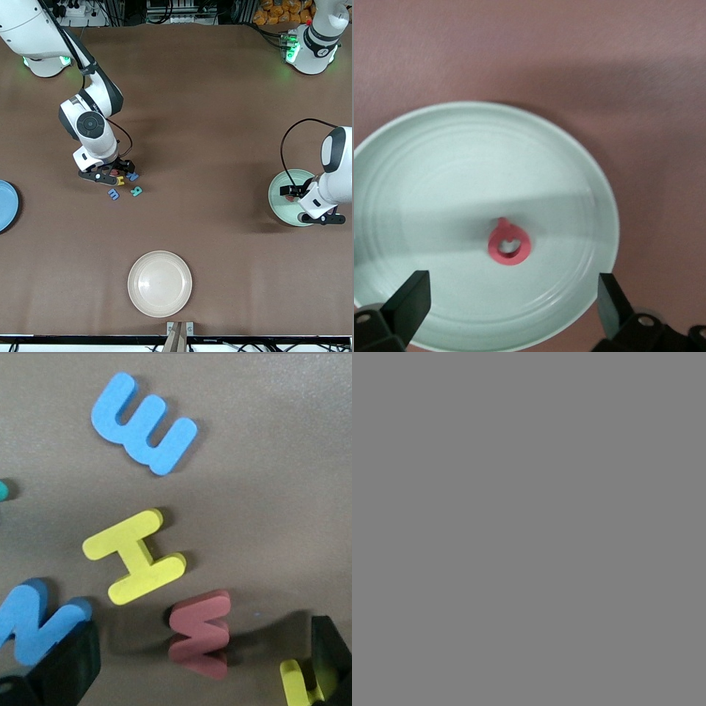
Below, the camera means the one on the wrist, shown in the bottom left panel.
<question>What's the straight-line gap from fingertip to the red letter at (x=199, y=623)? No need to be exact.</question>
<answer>2 centimetres.</answer>
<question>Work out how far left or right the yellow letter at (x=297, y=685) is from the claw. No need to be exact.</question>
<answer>4 centimetres to the right.</answer>
